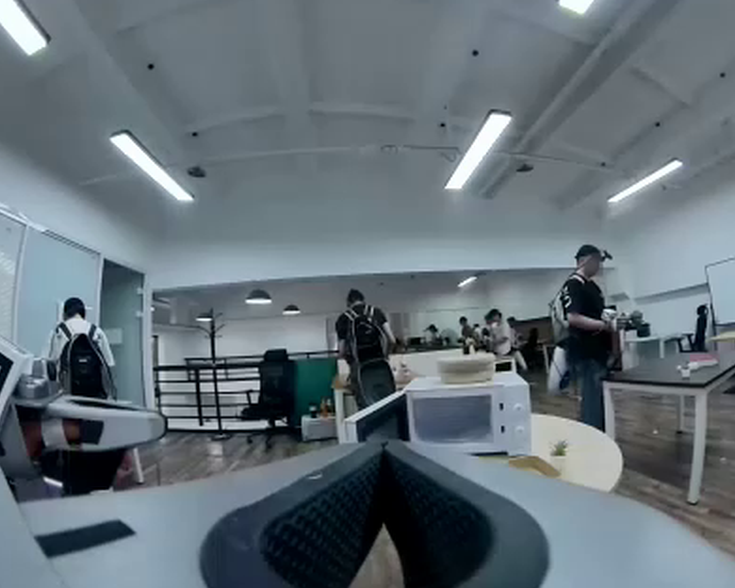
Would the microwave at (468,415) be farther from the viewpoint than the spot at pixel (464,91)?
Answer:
no
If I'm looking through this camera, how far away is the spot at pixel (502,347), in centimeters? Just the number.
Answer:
460.0
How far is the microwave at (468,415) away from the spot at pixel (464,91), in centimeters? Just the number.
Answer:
327.2
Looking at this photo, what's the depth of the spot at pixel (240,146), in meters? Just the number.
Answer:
3.482
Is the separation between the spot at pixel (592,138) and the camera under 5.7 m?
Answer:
yes
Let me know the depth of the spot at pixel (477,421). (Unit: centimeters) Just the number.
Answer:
94.5
